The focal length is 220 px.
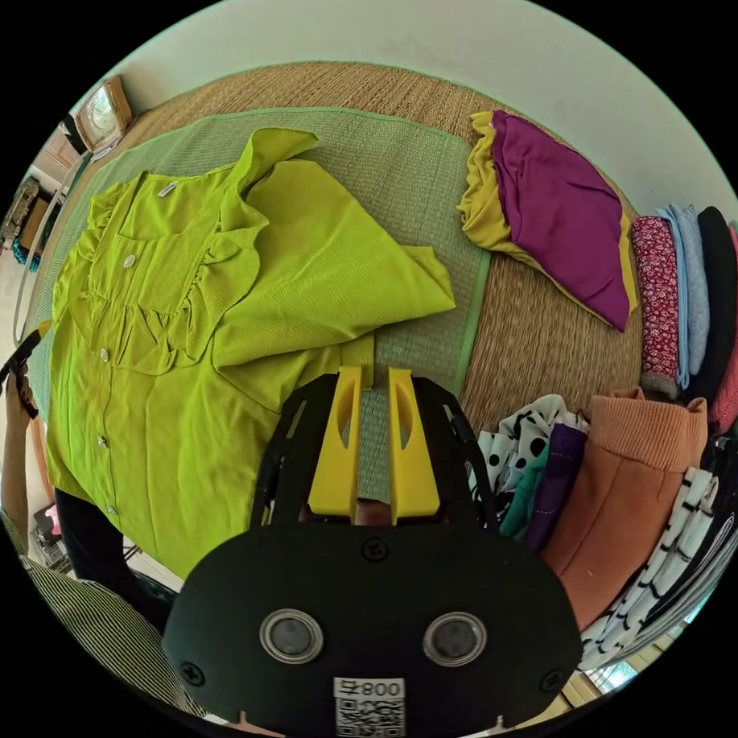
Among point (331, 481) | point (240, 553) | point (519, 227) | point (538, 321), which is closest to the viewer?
point (240, 553)

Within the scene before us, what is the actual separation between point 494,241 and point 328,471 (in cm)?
21.3

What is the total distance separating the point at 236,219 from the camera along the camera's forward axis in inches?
5.62

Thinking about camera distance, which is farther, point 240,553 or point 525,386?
point 525,386

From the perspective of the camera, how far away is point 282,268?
0.513 ft

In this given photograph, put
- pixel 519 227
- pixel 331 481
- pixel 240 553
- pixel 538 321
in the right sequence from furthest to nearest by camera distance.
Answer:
1. pixel 538 321
2. pixel 519 227
3. pixel 331 481
4. pixel 240 553

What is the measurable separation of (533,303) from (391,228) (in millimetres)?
157

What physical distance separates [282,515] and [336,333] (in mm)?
123

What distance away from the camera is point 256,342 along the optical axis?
0.153 metres

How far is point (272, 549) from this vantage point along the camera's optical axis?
4.1 centimetres

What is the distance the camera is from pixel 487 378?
183mm

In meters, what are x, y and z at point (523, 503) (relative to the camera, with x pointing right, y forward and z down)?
(0.115, 0.125, 0.100)

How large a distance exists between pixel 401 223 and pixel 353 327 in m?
0.111

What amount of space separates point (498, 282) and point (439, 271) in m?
0.076

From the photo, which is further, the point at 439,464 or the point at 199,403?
the point at 199,403

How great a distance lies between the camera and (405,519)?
5.7 centimetres

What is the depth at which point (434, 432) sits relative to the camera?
81 millimetres

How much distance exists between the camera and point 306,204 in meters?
0.155

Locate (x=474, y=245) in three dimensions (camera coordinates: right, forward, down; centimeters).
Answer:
(9.8, 18.1, -11.7)

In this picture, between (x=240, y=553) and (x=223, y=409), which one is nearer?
(x=240, y=553)

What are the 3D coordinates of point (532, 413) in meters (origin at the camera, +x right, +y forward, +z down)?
(0.140, 0.160, 0.037)

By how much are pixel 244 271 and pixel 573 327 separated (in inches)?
13.13

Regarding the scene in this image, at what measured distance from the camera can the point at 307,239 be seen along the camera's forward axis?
0.157 metres
